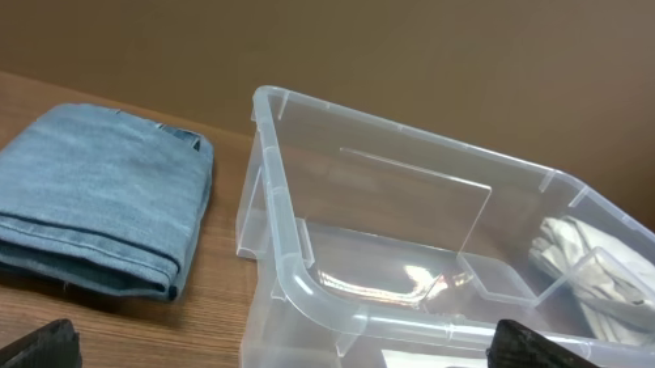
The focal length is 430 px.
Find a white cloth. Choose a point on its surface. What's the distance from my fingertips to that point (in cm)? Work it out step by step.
Where the fingertips would meet: pixel (284, 341), depth ~ 9.5 cm
White cloth: pixel (643, 312), depth ~ 37.2 cm
Ahead = object depth - fingertip depth = 37.2 - 9.5 = 27.7 cm
Right of the fingertips ~ 31.6 cm
Down from the fingertips ~ 7.4 cm
Total distance = sqrt(ahead**2 + right**2 + down**2) = sqrt(27.7**2 + 31.6**2 + 7.4**2) = 42.7 cm
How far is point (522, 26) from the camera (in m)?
0.564
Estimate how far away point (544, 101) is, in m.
0.628
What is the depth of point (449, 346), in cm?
18.4
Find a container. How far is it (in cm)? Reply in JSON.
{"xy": [420, 236], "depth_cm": 50.2}
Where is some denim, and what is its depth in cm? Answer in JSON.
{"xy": [76, 211], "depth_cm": 29.9}
